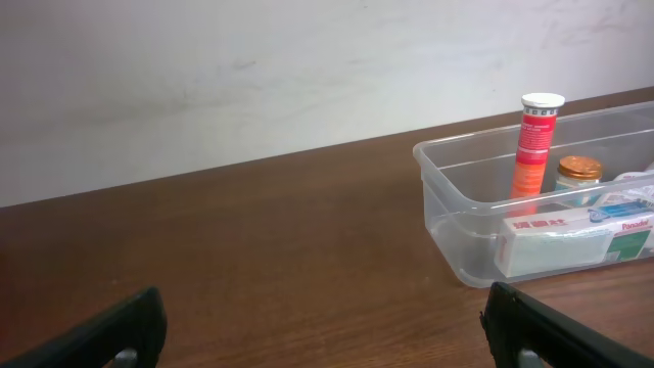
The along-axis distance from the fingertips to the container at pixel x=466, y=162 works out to 10.6in.
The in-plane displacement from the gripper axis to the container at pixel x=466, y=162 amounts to 6.0in right and 2.6in down.
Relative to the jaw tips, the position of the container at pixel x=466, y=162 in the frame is higher.
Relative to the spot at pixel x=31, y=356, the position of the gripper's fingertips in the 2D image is higher.
